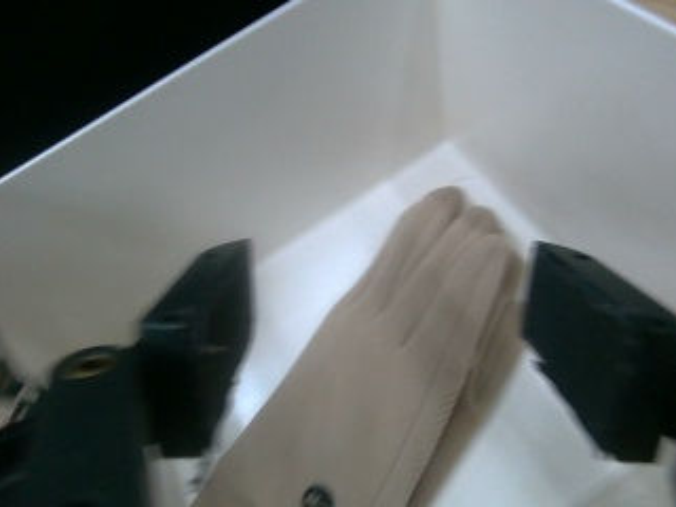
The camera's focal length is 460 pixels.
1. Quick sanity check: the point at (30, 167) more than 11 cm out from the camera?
yes
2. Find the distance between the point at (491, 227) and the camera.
24.3 cm, roughly.
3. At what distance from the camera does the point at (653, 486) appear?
It's about 19.9 cm away.
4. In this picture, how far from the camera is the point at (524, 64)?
The depth is 19.8 cm.
